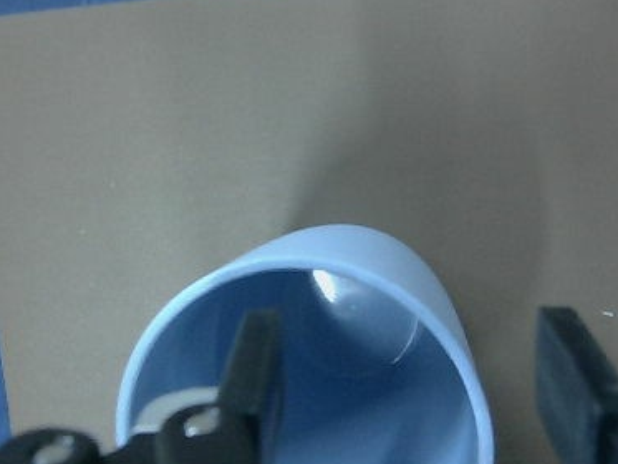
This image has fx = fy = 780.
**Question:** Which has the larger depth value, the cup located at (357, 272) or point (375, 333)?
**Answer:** point (375, 333)

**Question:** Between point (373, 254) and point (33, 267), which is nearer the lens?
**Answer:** point (373, 254)

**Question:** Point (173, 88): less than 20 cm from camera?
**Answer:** No.

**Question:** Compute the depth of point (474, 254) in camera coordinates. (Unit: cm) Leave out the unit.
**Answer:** 25.3

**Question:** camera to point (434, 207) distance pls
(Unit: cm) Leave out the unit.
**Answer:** 25.2

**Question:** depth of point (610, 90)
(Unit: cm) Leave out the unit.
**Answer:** 23.6

